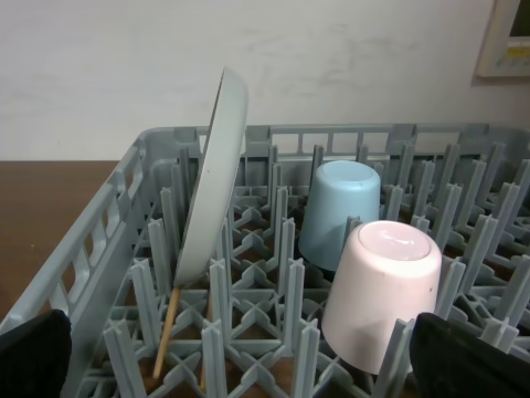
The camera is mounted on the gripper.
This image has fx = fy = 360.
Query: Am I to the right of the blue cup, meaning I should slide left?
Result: No.
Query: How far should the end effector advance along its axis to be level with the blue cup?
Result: 204 millimeters.
